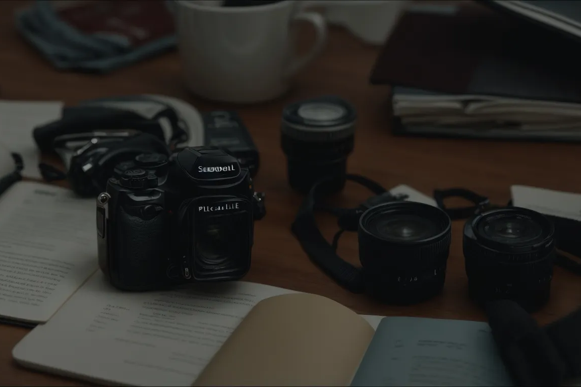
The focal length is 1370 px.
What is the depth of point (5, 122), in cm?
135.9
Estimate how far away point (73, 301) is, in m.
1.04
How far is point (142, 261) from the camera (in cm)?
103.7
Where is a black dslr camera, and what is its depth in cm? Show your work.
Location: (176, 219)
Opposite edges: (98, 244), (260, 194)
Size in pixels = sqrt((260 - 98)^2 + (244 - 194)^2) = 170 px
Physical size ≈ 12.8 cm
Depth = focal length * physical size / size in pixels = 1370 * 12.8 / 170 = 103.2 cm
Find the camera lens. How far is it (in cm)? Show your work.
Location: (510, 256)
Opposite edges: (493, 209), (530, 311)
Size in pixels = sqrt((530 - 493)^2 + (311 - 209)^2) = 109 px
Physical size ≈ 7.9 cm
Depth = focal length * physical size / size in pixels = 1370 * 7.9 / 109 = 99.3 cm
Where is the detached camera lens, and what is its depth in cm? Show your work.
Location: (404, 251)
Opposite edges: (399, 304), (408, 201)
Size in pixels = sqrt((408 - 399)^2 + (304 - 201)^2) = 103 px
Physical size ≈ 7.7 cm
Depth = focal length * physical size / size in pixels = 1370 * 7.7 / 103 = 102.4 cm
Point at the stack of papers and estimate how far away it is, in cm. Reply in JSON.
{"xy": [520, 118], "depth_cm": 128.7}
